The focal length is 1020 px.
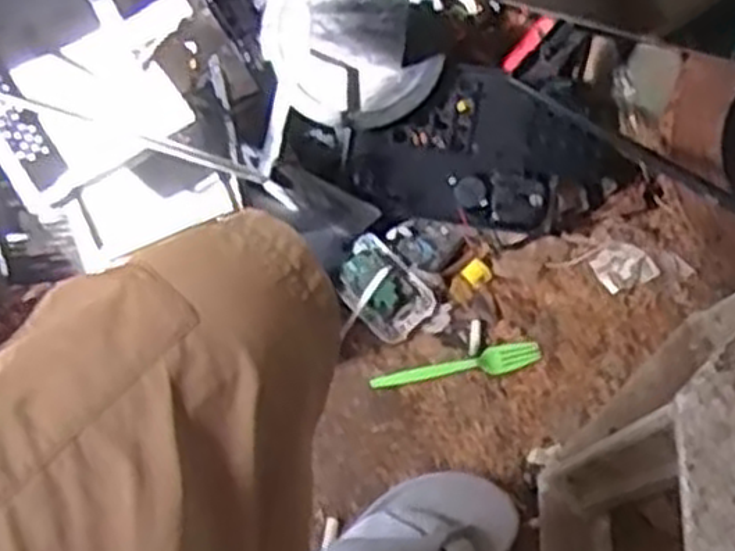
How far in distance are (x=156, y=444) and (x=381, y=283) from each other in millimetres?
538

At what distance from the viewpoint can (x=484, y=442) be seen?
92.5 centimetres

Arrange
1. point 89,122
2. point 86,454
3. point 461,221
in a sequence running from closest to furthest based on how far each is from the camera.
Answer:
point 86,454
point 89,122
point 461,221

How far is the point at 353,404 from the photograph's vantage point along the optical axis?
94.2 centimetres

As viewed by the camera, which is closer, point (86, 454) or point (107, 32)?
point (86, 454)

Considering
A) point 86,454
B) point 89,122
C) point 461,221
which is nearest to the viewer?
point 86,454

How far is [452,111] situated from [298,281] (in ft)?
1.717

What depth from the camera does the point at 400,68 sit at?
94.2 centimetres

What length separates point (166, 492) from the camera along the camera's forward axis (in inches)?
17.36

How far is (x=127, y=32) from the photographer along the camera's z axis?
34.59 inches

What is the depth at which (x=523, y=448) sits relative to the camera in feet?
3.024

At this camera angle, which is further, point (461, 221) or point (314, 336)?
point (461, 221)

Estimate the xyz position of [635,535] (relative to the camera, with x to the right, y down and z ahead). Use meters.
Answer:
(0.232, 0.225, 0.871)

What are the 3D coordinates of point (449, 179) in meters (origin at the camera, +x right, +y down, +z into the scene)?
(0.077, -0.090, 0.949)

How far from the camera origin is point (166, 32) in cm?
88.4

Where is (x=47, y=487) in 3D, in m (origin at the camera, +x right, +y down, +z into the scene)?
(-0.135, 0.090, 0.436)

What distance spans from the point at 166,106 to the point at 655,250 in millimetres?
480

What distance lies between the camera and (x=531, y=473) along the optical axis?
91.4 cm

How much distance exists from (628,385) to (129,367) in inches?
23.28

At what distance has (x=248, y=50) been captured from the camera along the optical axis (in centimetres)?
96.4

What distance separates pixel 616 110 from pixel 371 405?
0.365 metres

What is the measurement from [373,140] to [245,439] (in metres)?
0.545

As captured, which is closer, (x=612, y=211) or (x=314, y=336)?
(x=314, y=336)
